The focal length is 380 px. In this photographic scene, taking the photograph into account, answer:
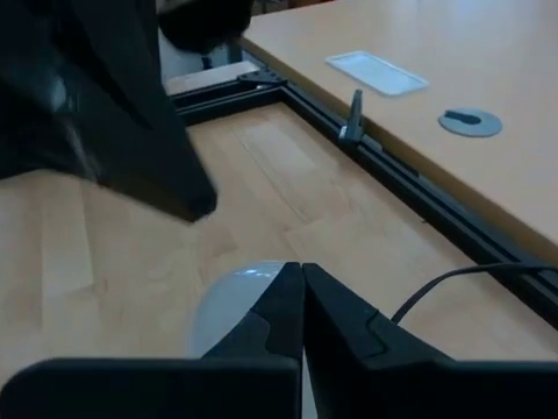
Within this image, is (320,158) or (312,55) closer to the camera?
(320,158)

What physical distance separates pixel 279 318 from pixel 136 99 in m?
0.060

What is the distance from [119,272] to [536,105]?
510 mm

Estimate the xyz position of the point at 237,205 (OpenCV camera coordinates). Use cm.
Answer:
(-4.0, -0.4, 36.3)

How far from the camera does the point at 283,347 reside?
61 mm

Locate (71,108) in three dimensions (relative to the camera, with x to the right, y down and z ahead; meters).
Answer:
(-0.047, -0.023, 0.083)

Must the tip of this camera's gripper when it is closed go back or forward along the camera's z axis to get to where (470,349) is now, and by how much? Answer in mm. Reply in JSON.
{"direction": "forward", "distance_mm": 146}

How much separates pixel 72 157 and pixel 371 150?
336 mm

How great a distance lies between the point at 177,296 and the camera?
0.953 ft

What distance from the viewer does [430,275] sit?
0.299 m

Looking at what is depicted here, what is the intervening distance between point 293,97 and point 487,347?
0.357 metres

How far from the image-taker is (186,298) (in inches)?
11.36

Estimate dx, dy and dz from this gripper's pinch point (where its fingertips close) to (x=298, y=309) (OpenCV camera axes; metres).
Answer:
(-0.002, 0.001, -0.033)

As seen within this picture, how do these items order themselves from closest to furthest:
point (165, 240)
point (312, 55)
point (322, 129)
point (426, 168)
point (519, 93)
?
point (165, 240) → point (426, 168) → point (322, 129) → point (519, 93) → point (312, 55)

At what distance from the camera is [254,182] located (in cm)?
38.7

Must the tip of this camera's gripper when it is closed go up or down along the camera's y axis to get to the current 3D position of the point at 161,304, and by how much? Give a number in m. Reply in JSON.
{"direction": "down", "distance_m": 0.054}

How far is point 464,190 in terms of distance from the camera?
1.195 feet

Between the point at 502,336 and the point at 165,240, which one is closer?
the point at 502,336

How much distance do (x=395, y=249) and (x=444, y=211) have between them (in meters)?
0.057

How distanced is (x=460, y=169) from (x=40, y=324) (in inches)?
15.70

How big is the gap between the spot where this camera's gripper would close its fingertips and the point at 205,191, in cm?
4.0

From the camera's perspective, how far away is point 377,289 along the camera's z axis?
0.291m

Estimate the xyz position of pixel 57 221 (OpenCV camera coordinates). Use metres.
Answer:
(-0.215, 0.012, 0.355)

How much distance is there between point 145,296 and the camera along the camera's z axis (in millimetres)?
291

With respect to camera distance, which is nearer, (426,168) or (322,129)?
(426,168)

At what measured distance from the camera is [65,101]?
0.084 metres

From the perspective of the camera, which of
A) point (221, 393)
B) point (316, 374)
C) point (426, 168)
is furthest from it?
point (426, 168)
